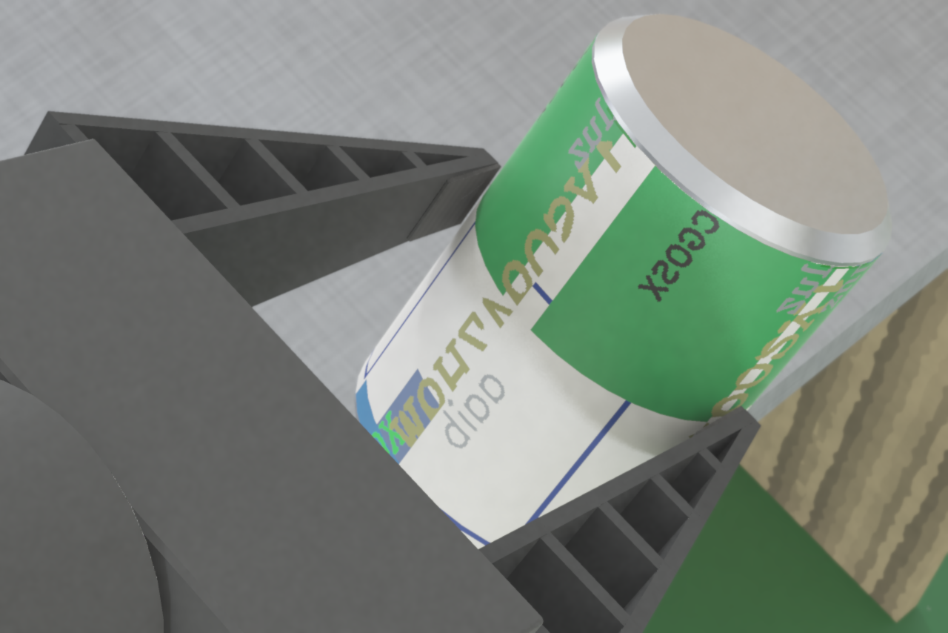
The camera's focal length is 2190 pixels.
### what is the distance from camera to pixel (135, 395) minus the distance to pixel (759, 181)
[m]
-0.10 m

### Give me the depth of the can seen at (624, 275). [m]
0.43 m

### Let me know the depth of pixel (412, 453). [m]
0.47 m

